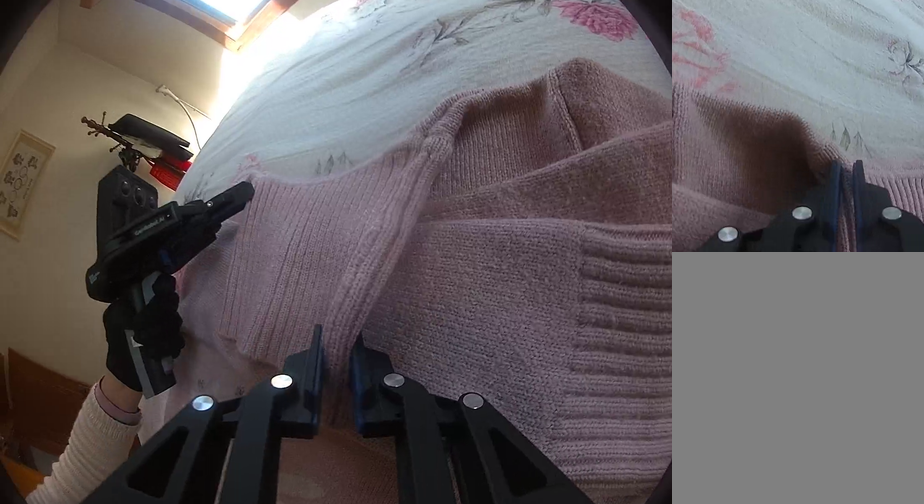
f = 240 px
Calculate the distance from the spot at (801, 226) to the spot at (923, 189). Measure in cm.
Answer: 16.0cm
hey which is further back, the spot at (851, 43) or the spot at (842, 139)
Answer: the spot at (851, 43)
What depth would a depth sensor at the camera report for the spot at (749, 131), in cm?
Answer: 12.5cm
Find the distance between the spot at (842, 139) and the spot at (749, 131). Measure in cm.
Answer: 8.3cm
What is the direct line distance between the spot at (807, 179) and the spot at (851, 43), in cm?
Answer: 17.0cm
Which has more distance from the camera: the spot at (801, 226) or the spot at (807, 179)?
Answer: the spot at (807, 179)
Please report the distance between the lens and the spot at (923, 189). Measure in cm.
Answer: 18.8cm
what depth is the spot at (788, 194) at
Measure in cm.
Answer: 12.9cm
